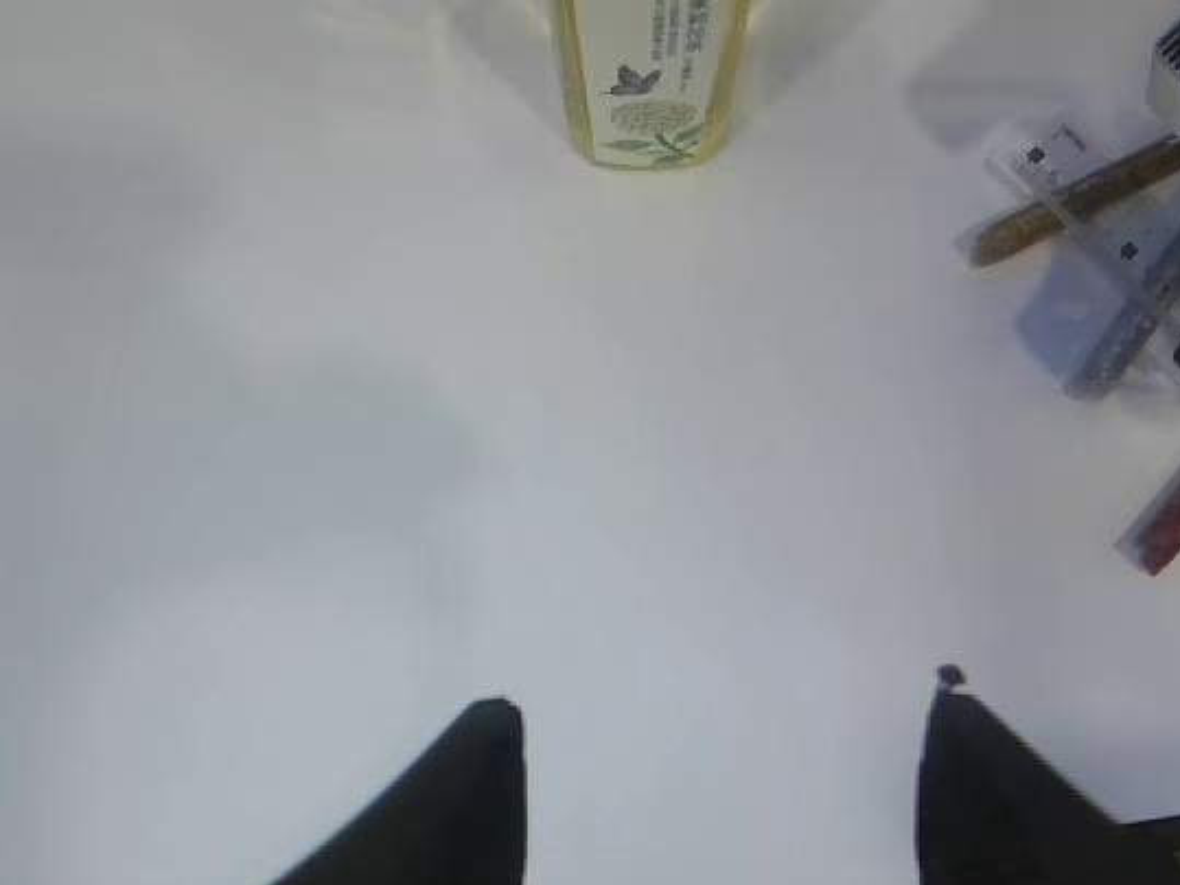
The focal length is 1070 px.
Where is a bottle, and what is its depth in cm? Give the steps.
Pixel: (649, 66)
Opposite edges: (563, 85), (732, 85)
Size in pixels = 732 - 563 = 169 px
True size ~ 5.5 cm
Depth = focal length * true size / size in pixels = 1070 * 5.5 / 169 = 34.8 cm
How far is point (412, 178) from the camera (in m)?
0.40
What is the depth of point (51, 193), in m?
0.39
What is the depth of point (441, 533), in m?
0.39
